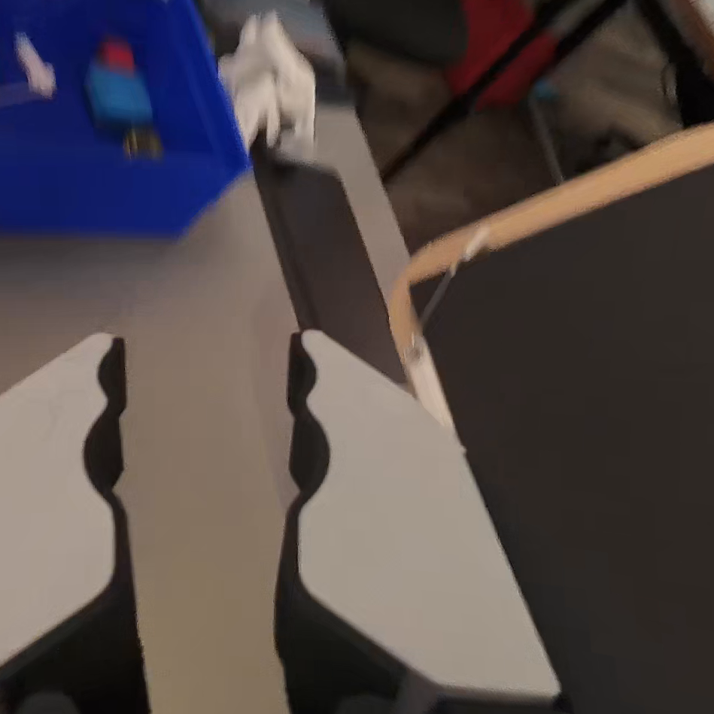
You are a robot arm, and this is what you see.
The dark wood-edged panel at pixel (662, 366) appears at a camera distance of 379 millimetres.
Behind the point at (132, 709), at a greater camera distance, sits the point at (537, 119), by 2526 millimetres.
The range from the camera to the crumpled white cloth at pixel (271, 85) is 590 millimetres.
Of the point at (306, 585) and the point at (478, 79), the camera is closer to the point at (306, 585).
